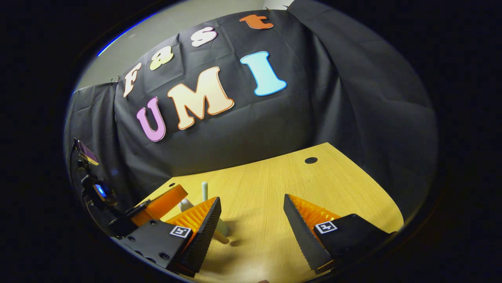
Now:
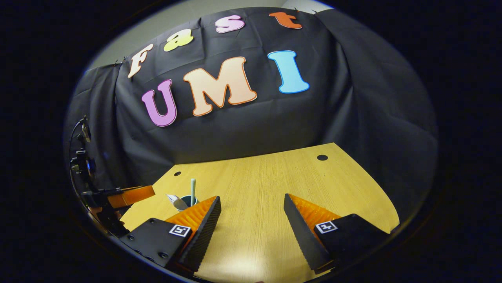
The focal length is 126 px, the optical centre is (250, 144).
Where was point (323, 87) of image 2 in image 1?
[303, 82]
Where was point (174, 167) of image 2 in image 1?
[171, 179]
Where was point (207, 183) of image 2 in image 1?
[195, 194]
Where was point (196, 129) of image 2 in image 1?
[184, 142]
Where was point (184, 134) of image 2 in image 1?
[173, 147]
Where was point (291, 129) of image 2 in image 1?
[275, 130]
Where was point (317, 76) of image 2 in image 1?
[294, 72]
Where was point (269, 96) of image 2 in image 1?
[246, 101]
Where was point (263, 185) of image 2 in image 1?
[249, 190]
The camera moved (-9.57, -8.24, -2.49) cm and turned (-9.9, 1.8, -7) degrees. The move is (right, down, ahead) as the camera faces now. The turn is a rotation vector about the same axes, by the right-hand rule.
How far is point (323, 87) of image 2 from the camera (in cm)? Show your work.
In image 1: (303, 82)
Lens distortion: too large to triangulate
Estimated depth ≈ 52.7 cm
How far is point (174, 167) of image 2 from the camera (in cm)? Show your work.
In image 1: (171, 179)
Lens distortion: too large to triangulate
Estimated depth ≈ 84.4 cm
